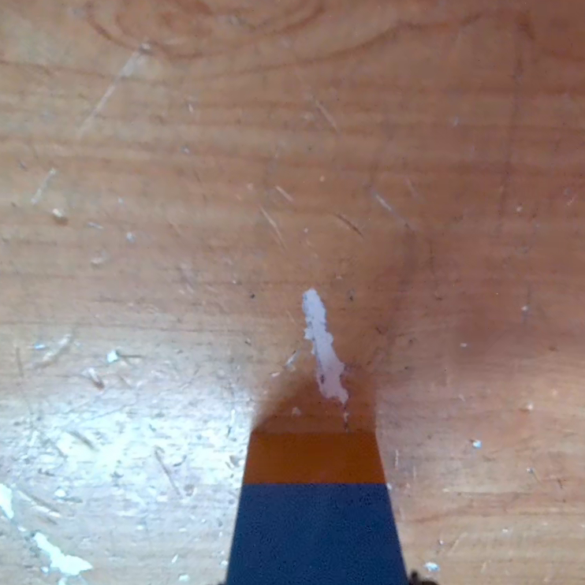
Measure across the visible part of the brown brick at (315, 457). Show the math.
Actual size ~ 3.1 cm
Edges: (246, 457), (380, 457)
Apparent size = 380 - 246 = 134 px
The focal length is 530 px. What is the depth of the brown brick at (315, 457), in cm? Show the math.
Distance = focal length * actual size / apparent size = 530 * 3.1 / 134 = 12.3 cm
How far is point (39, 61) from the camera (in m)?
0.10
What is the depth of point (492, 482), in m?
0.14
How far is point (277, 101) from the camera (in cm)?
10.8
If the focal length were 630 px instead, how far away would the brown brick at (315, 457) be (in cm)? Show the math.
Distance = focal length * actual size / apparent size = 630 * 3.1 / 134 = 14.6 cm
